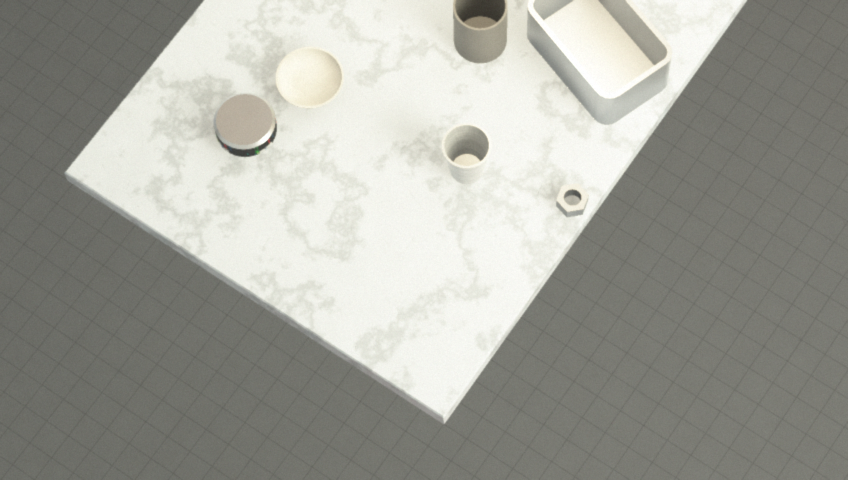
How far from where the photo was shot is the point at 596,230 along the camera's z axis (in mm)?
4162

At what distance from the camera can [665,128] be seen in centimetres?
423.5

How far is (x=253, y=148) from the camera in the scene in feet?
10.585

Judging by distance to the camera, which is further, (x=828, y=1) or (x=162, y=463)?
(x=828, y=1)

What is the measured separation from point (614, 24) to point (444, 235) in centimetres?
39.6

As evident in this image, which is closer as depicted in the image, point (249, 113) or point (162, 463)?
point (249, 113)

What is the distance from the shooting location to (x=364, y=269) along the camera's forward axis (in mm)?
3185

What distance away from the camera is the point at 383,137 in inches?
128.32

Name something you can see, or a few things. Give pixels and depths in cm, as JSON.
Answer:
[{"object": "cup", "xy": [466, 152], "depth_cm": 323.9}, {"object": "bin", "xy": [601, 53], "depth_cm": 329.8}]

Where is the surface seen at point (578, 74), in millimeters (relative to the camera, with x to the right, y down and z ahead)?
(209, -224, 3209)

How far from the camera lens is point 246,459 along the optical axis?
4015 mm

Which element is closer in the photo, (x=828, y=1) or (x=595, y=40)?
(x=595, y=40)

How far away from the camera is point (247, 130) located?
127.13 inches

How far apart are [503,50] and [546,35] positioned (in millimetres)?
94

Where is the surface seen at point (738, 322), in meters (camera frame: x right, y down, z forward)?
(0.542, 0.142, 4.091)

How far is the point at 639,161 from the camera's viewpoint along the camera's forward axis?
4.211 m

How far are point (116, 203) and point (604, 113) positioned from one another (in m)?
0.675

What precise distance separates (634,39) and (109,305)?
1245 mm
